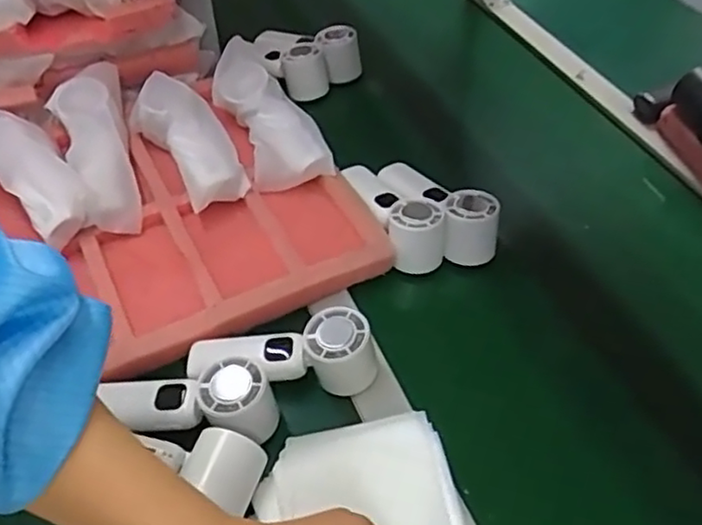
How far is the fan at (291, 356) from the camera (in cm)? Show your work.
Endpoints: (188, 356), (375, 356)
Actual size ≈ 15.7 cm
Size in pixels = 375 - 188 = 187 px
Focal length ≈ 660 px
Distance from the camera = focal length · actual size / size in pixels = 660 · 15.7 / 187 = 55.4 cm
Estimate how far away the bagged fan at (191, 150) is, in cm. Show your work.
Endpoints: (148, 77), (238, 199)
Actual size ≈ 16.0 cm
Size in pixels = √((238 - 148)² + (199 - 77)²) = 152 px
Distance from the camera = focal length · actual size / size in pixels = 660 · 16.0 / 152 = 69.5 cm
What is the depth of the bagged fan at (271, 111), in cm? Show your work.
Endpoints: (229, 41), (300, 184)
Actual size ≈ 17.5 cm
Size in pixels = √((300 - 229)² + (184 - 41)²) = 160 px
Distance from the camera = focal length · actual size / size in pixels = 660 · 17.5 / 160 = 72.2 cm
